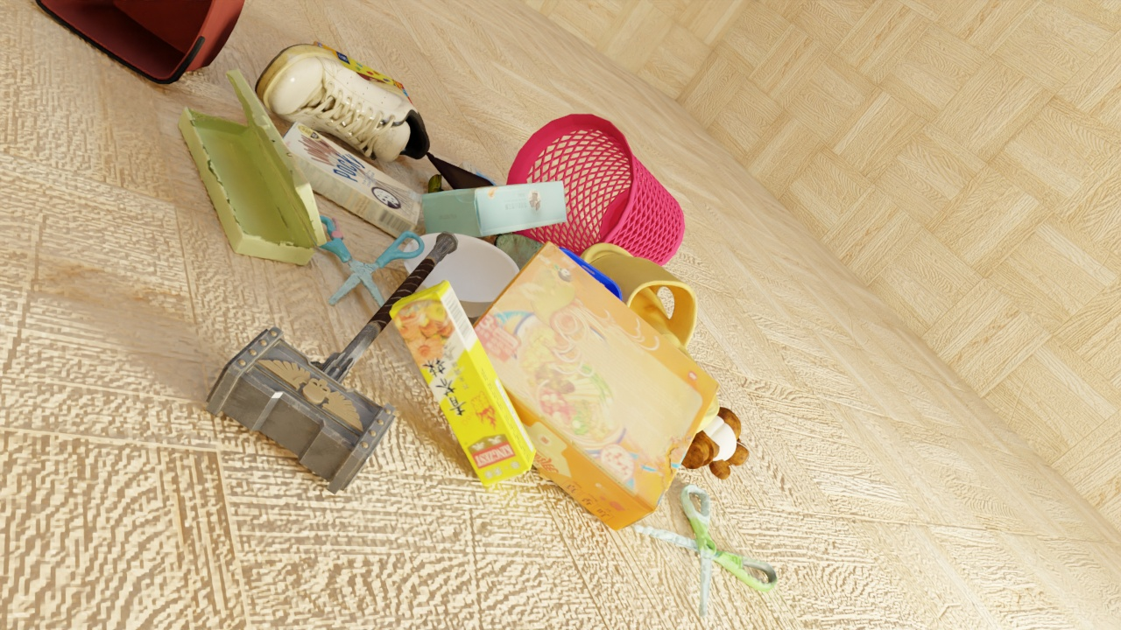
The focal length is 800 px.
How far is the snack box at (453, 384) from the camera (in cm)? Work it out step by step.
Opposite edges: (416, 293), (514, 477)
Real span across the line of sight: about 14.9 cm
Apparent span = sqrt((514 - 416)^2 + (477 - 293)^2) = 208 px
Distance from the camera = focal length * real span / apparent span = 800 * 14.9 / 208 = 57.3 cm
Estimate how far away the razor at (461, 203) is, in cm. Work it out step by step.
Opposite edges: (425, 232), (491, 232)
Real span across the line of sight: about 7.8 cm
Apparent span = 491 - 425 = 66 px
Distance from the camera = focal length * real span / apparent span = 800 * 7.8 / 66 = 94.5 cm
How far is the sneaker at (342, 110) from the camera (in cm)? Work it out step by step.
Opposite edges: (263, 70), (429, 145)
Real span across the line of sight: about 19.9 cm
Apparent span = sqrt((429 - 263)^2 + (145 - 70)^2) = 182 px
Distance from the camera = focal length * real span / apparent span = 800 * 19.9 / 182 = 87.5 cm
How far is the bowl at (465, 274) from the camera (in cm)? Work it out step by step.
Opposite edges: (420, 236), (504, 289)
Real span across the line of sight: about 9.2 cm
Apparent span = sqrt((504 - 420)^2 + (289 - 236)^2) = 99 px
Distance from the camera = focal length * real span / apparent span = 800 * 9.2 / 99 = 74.3 cm
